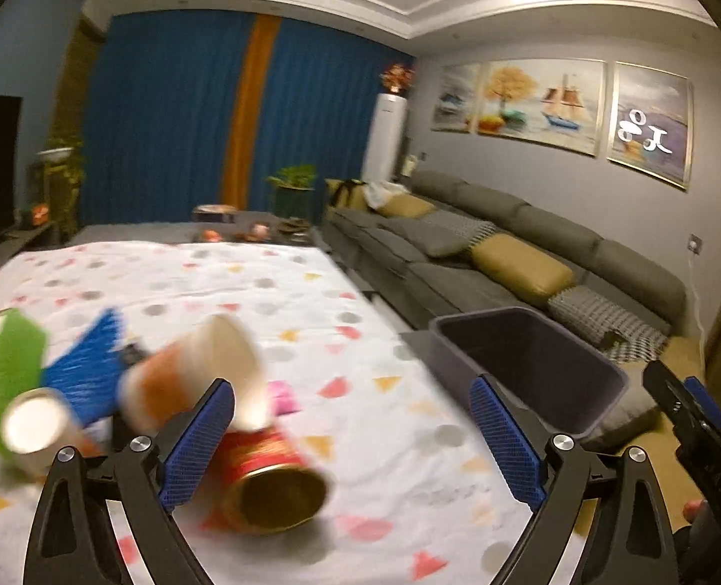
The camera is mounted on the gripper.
[request] dist the surface at (472, 307) to the surface at (522, 199)? A rough figure will do.
[reply] roughly 1.3m
[request] What's the z-distance of the surface at (522, 199) from the camera? A rough figure will do.
[reply] roughly 2.0m
[request] Between the surface at (604, 269) and the surface at (182, 83), what's the distance? A rough figure will do.
[reply] roughly 3.7m
[request] depth of the surface at (472, 307)
A rough figure will do.
[reply] roughly 1.3m
[request] How far does the surface at (182, 83) lie from the point of view of this shot? A rough figure will do.
[reply] roughly 2.1m
[request] From where this photo was taken, how far away is the surface at (486, 170)? A rough figure will do.
[reply] roughly 2.3m
[request] What distance is the surface at (574, 142) from the camera at? A rough figure will do.
[reply] roughly 1.5m
[request] Check: the surface at (604, 269) nearer than 3m to camera? Answer yes or no.
[reply] yes
